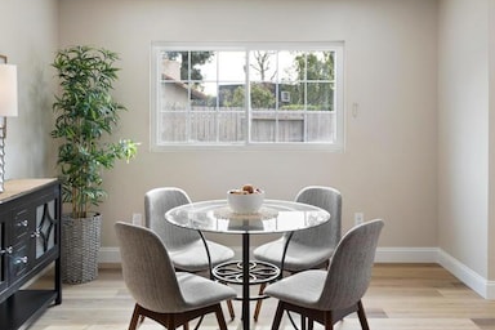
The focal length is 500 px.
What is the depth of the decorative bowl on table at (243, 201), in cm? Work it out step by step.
Endpoints: (227, 199), (264, 199)
True size ≈ 22.6 cm
Apparent size = 264 − 227 = 37 px
Depth = focal length × true size ÷ apparent size = 500 × 22.6 ÷ 37 = 305.4 cm
